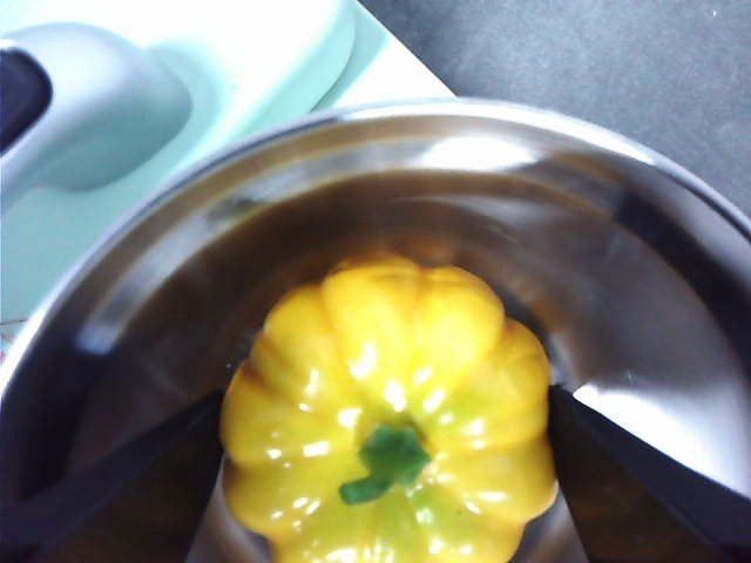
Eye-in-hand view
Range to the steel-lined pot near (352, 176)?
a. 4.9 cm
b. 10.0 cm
b. 10.0 cm

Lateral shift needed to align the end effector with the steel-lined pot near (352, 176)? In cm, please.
0.7 cm left.

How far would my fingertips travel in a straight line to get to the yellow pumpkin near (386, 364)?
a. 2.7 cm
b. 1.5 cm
a. 2.7 cm

